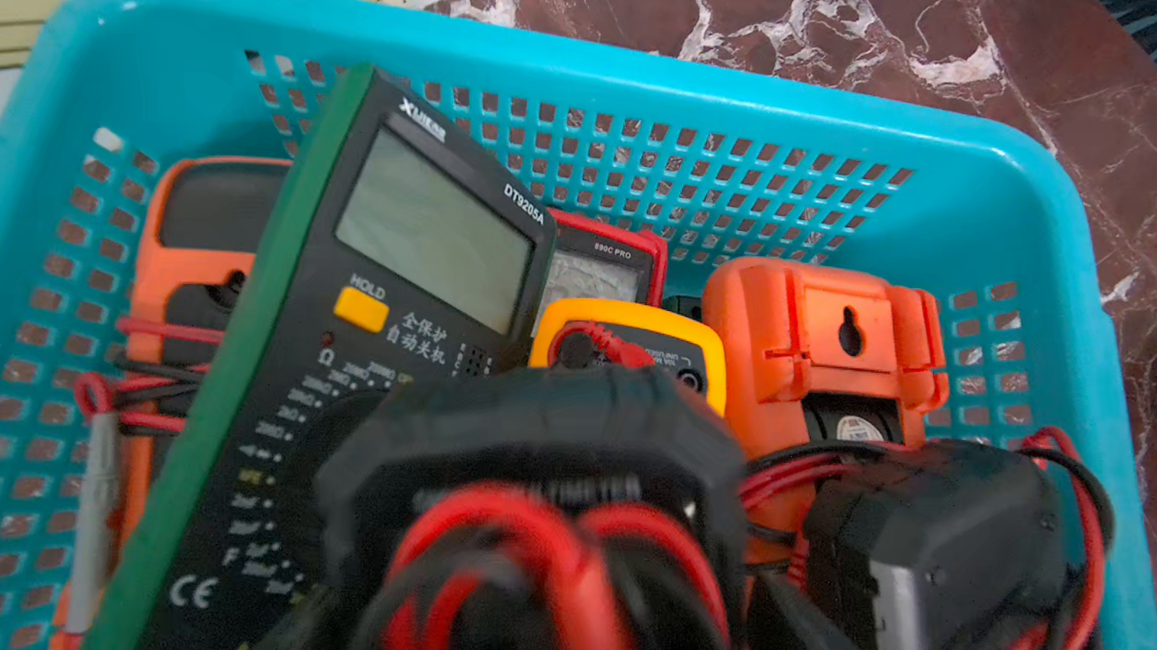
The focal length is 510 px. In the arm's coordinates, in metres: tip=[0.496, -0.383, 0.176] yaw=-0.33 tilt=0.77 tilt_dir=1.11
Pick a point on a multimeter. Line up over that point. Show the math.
Multimeter: at (395, 281)
Going straight down, the gripper lands at: (511, 526)
Error right in the picture ≈ -0.039 m
Error up in the picture ≈ 0.070 m
Picture right, in the arm's axes = (cos(yaw), sin(yaw)) = (cos(-0.33), sin(-0.33)) = (0.946, -0.324)
Picture up, in the arm's axes = (-sin(yaw), cos(yaw)) = (0.324, 0.946)
Move = error right × picture right + error up × picture up = -0.039 × (0.946, -0.324) + 0.070 × (0.324, 0.946) = (-0.014, 0.079) m
New position = tip + move = (0.496, -0.383) + (-0.014, 0.079) = (0.482, -0.304) m
Distance to move = √((-0.014)² + 0.079²) = 0.080 m
Already lined up (within 0.02 m)? 0.080 ≥ 0.02, so no
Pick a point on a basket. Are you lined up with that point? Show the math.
Basket: at (176, 65)
Going straight down, the gripper lands at: (511, 526)
Error right in the picture ≈ -0.124 m
Error up in the picture ≈ 0.152 m
Picture right, in the arm's axes = (cos(yaw), sin(yaw)) = (cos(-0.33), sin(-0.33)) = (0.946, -0.324)
Picture up, in the arm's axes = (-sin(yaw), cos(yaw)) = (0.324, 0.946)
Move = error right × picture right + error up × picture up = -0.124 × (0.946, -0.324) + 0.152 × (0.324, 0.946) = (-0.068, 0.184) m
New position = tip + move = (0.496, -0.383) + (-0.068, 0.184) = (0.428, -0.199) m
Distance to move = √((-0.068)² + 0.184²) = 0.196 m
Lined up (within 0.02 m)? 0.196 ≥ 0.02, so no
